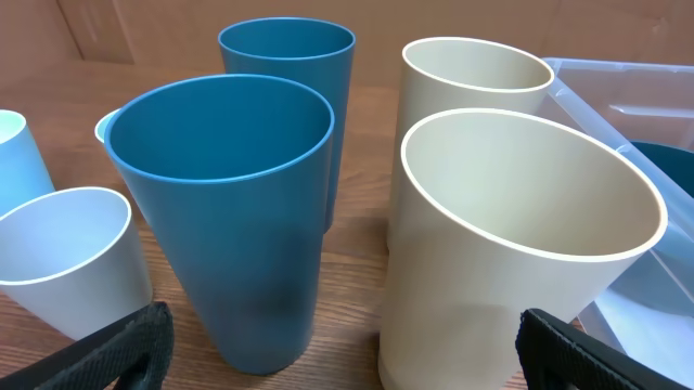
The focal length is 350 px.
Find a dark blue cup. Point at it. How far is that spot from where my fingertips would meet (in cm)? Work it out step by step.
Where the fingertips would meet: at (345, 321), depth ≈ 9.5 cm
Dark blue cup: at (218, 141), depth ≈ 18.8 cm
Forward = object depth - fingertip depth = 18.8 - 9.5 = 9.3 cm
Right of the fingertips ≈ -6.9 cm
Down from the fingertips ≈ -6.3 cm
Distance = √(forward² + right² + down²) = √(9.3² + (-6.9)² + (-6.3)²) = 13.2 cm
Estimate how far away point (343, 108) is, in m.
0.25
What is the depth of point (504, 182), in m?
0.17
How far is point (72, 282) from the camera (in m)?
0.18
